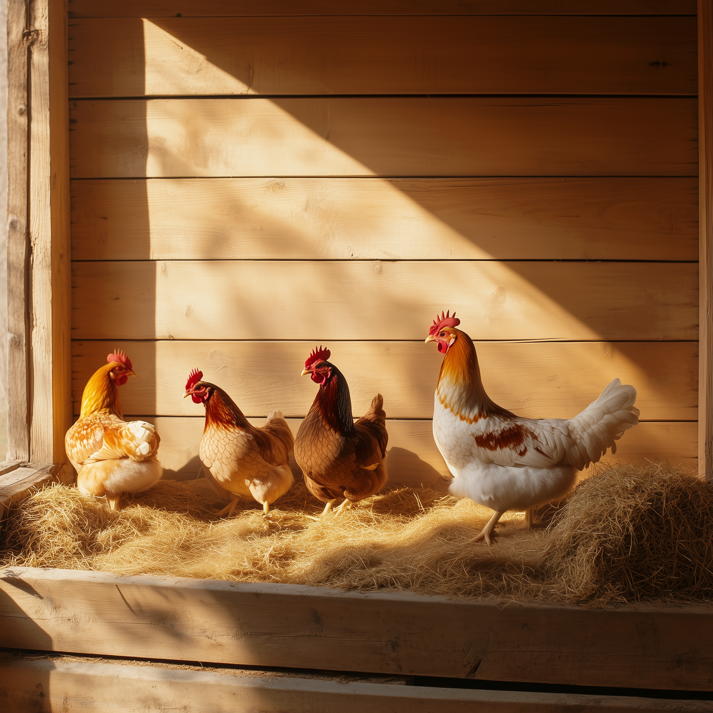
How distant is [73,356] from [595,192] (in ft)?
8.68

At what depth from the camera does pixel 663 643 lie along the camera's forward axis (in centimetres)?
138

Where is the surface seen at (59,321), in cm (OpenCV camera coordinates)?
(-141, -17, 233)

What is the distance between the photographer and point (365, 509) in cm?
221

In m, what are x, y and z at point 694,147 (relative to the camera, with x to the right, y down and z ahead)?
(1.55, -0.96, 2.26)

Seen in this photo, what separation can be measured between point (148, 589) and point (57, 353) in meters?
1.32

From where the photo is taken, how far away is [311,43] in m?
2.32

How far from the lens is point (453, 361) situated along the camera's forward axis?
1.93 m

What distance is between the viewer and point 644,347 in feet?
7.59

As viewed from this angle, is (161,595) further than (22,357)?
No

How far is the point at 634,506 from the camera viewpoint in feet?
4.91

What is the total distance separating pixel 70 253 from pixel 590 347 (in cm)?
257

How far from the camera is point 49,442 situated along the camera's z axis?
2260 millimetres

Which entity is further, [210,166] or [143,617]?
[210,166]

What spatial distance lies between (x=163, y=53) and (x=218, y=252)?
981 mm

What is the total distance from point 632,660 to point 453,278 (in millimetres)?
1591

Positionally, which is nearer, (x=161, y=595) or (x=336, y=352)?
(x=161, y=595)

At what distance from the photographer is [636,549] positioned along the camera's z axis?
4.80ft

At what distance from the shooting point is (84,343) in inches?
97.0

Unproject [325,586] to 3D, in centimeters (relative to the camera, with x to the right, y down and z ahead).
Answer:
(-10, 72, 155)

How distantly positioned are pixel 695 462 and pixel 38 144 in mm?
3374
